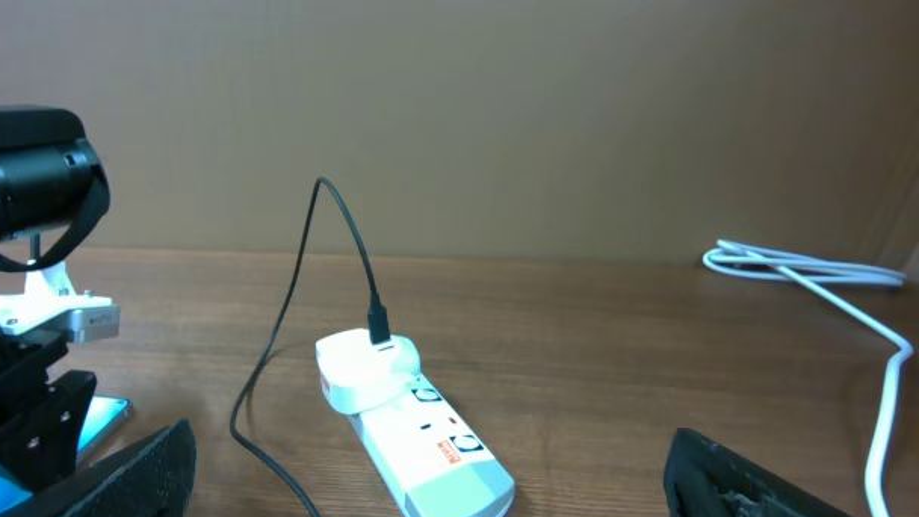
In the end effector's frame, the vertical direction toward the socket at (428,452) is down.
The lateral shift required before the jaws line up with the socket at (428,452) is 0.2 cm left.
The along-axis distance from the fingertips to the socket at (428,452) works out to 16.0 cm.
